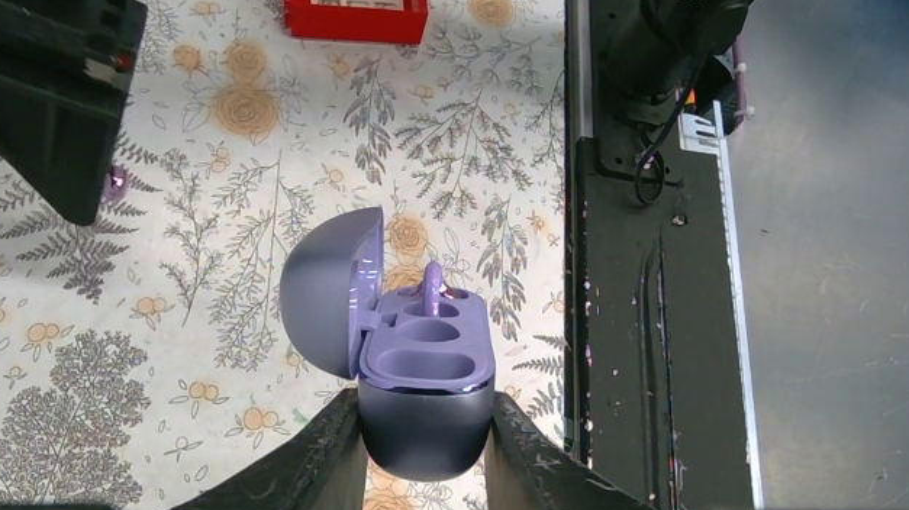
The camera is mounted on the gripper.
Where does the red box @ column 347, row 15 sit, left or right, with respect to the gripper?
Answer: left
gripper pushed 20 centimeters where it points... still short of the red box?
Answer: yes
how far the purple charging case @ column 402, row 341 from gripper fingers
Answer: around 3.1 centimeters
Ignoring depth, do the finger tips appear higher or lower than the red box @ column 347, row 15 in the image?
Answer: lower
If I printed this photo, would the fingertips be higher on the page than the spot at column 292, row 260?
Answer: no
